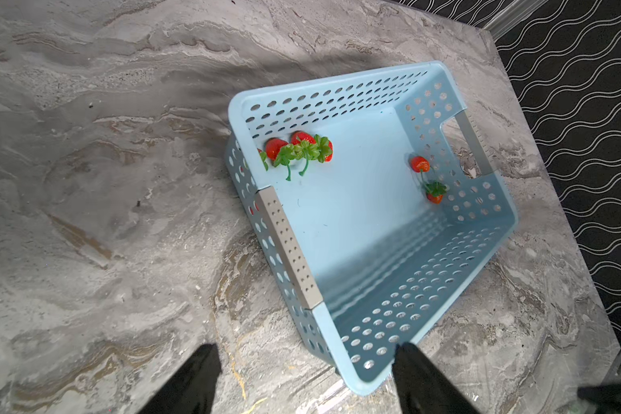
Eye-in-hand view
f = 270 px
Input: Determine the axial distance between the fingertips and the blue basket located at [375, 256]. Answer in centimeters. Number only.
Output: 19.5
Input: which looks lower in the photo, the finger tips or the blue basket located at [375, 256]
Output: the finger tips
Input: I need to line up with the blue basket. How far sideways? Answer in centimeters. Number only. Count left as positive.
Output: -7.7
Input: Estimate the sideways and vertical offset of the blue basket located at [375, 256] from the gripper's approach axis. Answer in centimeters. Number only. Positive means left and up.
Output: (-7.7, -10.1)
